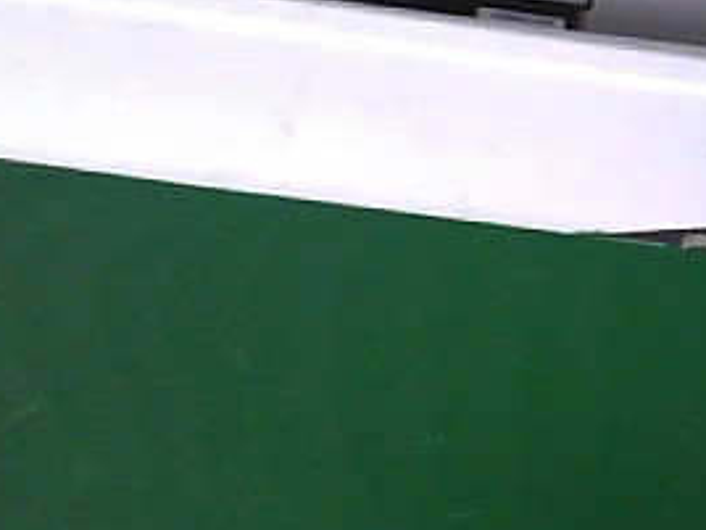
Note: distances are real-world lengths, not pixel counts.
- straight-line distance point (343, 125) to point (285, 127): 0.02 m.
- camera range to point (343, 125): 0.51 m.
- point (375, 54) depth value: 0.54 m.
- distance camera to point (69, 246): 0.38 m.
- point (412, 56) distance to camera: 0.54 m.
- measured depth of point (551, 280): 0.37 m.
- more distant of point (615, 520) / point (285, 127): Point (285, 127).
